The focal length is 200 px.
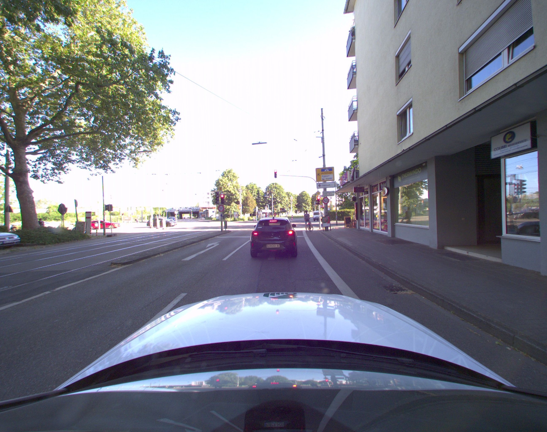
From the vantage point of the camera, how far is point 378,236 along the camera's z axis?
11083 mm

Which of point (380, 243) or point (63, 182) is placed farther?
point (63, 182)

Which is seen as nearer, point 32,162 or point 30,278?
point 30,278

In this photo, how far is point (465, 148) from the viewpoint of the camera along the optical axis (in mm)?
6275

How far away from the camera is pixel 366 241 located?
9464mm

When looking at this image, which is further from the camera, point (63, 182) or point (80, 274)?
point (63, 182)

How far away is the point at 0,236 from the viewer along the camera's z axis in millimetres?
11259

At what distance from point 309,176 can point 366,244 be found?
42.4 feet

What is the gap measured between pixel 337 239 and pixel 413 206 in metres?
3.88

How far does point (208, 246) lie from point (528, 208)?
35.1 feet

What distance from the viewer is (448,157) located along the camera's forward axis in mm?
6998

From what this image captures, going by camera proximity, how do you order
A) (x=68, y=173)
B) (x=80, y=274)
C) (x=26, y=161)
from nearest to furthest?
(x=80, y=274)
(x=26, y=161)
(x=68, y=173)

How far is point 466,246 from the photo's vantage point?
6772 mm

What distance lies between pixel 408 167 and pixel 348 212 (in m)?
28.3

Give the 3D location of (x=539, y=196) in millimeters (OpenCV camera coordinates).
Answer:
(5140, -346, 4009)

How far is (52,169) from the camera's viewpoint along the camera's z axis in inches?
703

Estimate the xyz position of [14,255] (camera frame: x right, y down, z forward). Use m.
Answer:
(-12.05, 1.84, 9.37)

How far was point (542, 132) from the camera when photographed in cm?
394

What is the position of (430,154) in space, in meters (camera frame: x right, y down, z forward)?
(5.15, -2.00, 6.88)

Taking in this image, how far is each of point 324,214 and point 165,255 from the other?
3357cm

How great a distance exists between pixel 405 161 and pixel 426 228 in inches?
106

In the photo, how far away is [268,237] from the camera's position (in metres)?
7.03

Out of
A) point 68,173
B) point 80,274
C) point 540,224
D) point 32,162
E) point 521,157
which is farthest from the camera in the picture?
point 68,173
